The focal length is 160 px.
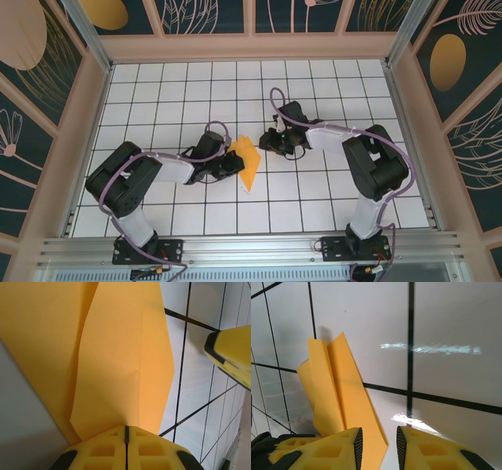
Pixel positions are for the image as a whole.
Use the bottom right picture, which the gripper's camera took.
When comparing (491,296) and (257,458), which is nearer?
(491,296)

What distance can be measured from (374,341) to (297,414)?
171 mm

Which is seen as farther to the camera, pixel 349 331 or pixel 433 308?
pixel 349 331

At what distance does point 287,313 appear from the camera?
17.2 cm

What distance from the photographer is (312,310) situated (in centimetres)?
14.4

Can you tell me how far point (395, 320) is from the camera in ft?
0.317

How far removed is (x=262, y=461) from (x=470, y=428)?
0.551 ft

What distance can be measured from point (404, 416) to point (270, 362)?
22.3cm

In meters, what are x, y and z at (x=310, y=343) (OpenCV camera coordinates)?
(-0.060, -0.031, 0.141)

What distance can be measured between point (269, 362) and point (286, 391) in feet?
0.194

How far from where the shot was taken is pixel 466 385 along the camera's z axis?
8.1 cm

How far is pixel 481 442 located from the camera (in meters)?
0.082

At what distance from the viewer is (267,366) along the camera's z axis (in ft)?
0.795

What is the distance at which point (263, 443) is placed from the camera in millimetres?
159

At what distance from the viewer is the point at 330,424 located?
0.156m

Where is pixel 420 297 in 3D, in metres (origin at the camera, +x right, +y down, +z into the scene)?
(0.024, -0.044, 0.085)

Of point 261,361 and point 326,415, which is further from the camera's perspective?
point 261,361
